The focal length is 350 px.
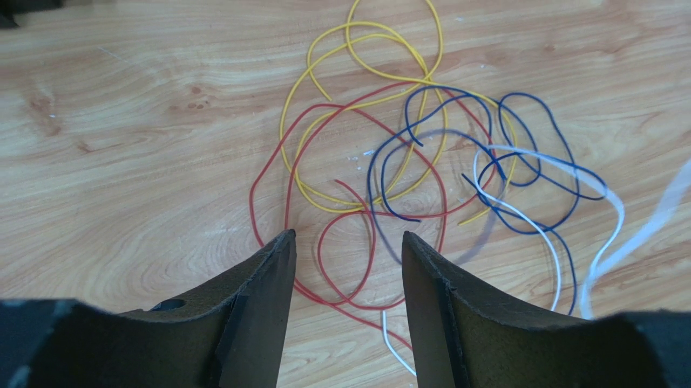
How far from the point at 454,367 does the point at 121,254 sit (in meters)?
0.225

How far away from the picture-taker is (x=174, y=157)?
231 millimetres

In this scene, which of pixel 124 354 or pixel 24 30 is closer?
pixel 124 354

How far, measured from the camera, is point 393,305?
250 millimetres

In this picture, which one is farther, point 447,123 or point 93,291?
point 447,123

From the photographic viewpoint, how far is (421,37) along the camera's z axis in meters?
0.264

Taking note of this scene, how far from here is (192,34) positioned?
235mm

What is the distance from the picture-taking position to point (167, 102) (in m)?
0.231

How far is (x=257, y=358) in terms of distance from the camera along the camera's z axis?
89 millimetres

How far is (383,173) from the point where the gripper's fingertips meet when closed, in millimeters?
115

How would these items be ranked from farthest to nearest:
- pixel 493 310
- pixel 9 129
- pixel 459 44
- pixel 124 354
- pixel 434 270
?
1. pixel 459 44
2. pixel 9 129
3. pixel 434 270
4. pixel 493 310
5. pixel 124 354

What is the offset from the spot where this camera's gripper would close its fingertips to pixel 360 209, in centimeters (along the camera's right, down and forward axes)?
(0.8, -1.0, 10.3)

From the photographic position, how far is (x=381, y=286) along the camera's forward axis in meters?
0.253

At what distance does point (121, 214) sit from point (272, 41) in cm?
15.4

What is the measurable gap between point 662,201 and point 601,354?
0.359m

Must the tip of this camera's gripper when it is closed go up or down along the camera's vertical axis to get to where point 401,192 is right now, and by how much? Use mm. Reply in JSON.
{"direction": "up", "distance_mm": 23}

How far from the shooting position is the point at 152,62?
0.230 metres

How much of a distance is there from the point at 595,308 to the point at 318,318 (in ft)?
0.746

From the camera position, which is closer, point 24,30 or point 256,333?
point 256,333

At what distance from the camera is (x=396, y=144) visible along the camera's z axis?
0.258 metres

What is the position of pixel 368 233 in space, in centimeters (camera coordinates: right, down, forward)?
(1.3, 2.6, 25.3)

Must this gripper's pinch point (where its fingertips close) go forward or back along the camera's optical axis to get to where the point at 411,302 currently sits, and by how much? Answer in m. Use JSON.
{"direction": "back", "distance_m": 0.023}

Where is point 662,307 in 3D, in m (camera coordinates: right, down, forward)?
(0.268, 0.094, 0.297)

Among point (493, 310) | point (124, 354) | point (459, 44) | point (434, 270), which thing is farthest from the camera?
point (459, 44)

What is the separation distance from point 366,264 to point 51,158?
215mm

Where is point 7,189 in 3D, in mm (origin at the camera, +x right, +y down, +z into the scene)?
(-211, -5, 213)

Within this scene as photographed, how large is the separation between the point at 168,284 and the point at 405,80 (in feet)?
0.715
